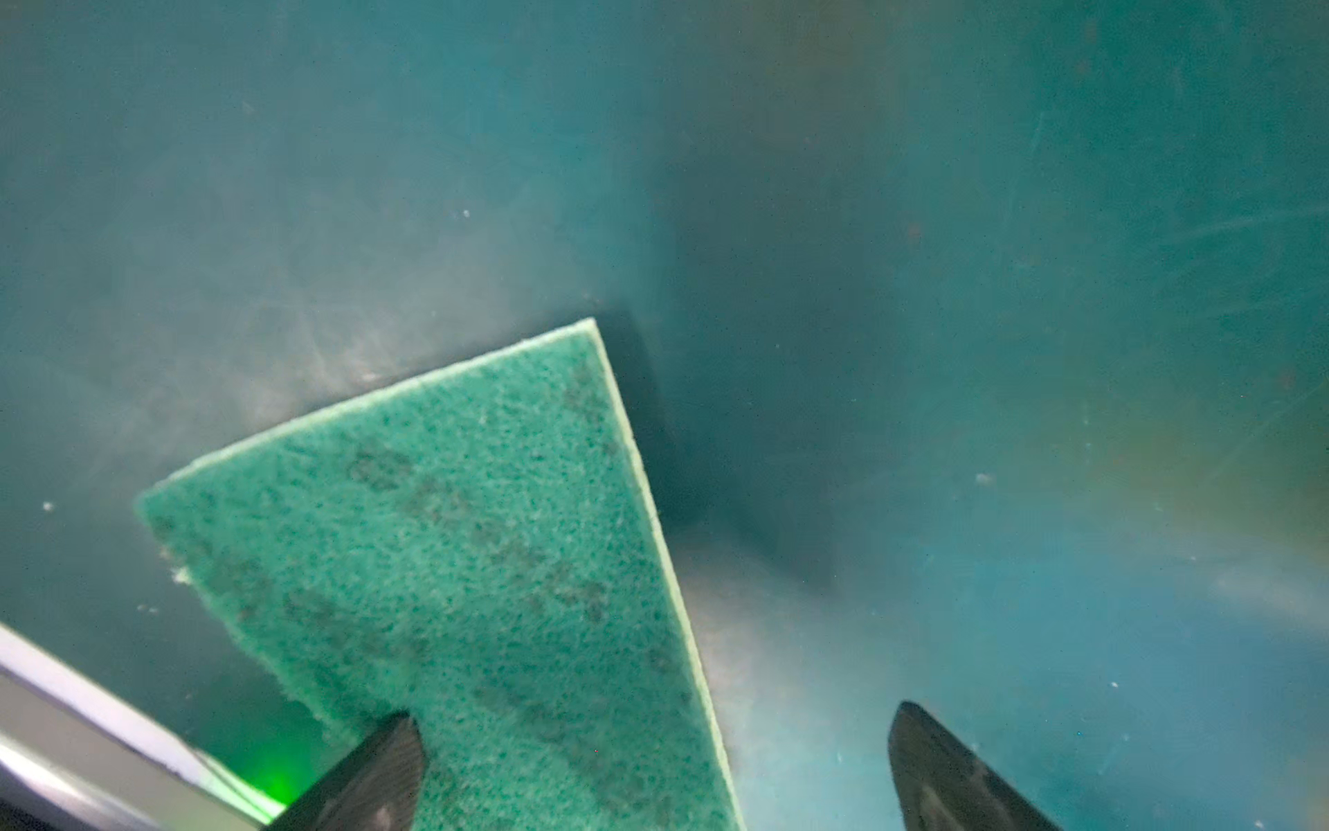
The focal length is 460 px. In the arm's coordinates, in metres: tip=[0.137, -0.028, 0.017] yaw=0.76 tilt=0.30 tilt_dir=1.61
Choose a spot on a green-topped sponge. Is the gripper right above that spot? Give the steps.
Green-topped sponge: at (417, 546)
Where the gripper would land: (638, 682)
Offset right in the picture ≈ -0.043 m
Offset up in the picture ≈ 0.034 m
Picture right, in the arm's axes = (cos(yaw), sin(yaw)) = (cos(0.76), sin(0.76)) = (0.725, 0.689)
Picture up, in the arm's axes = (-sin(yaw), cos(yaw)) = (-0.689, 0.725)
Move = offset right × picture right + offset up × picture up = -0.043 × (0.725, 0.689) + 0.034 × (-0.689, 0.725) = (-0.055, -0.005) m
New position = tip + move = (0.137, -0.028) + (-0.055, -0.005) = (0.082, -0.033) m
Distance to move = √((-0.055)² + (-0.005)²) = 0.055 m
Lined up (within 0.02 m)? 0.055 ≥ 0.02, so no
